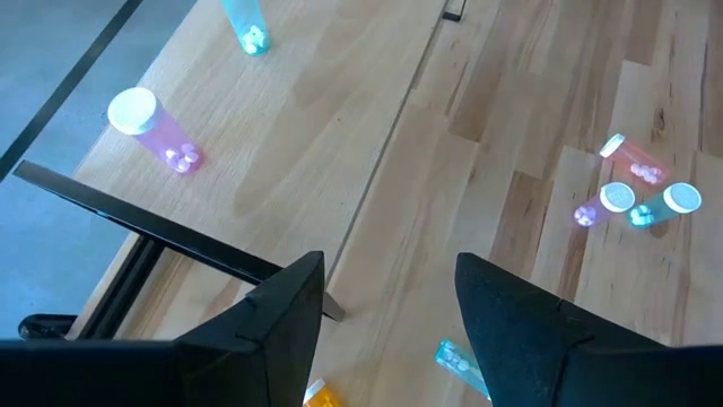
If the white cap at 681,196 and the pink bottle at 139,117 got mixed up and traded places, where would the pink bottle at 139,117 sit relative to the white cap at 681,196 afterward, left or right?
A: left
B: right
B
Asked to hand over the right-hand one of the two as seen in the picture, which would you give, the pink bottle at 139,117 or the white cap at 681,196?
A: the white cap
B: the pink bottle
A
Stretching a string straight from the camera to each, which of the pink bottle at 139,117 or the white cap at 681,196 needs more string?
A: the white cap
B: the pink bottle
A
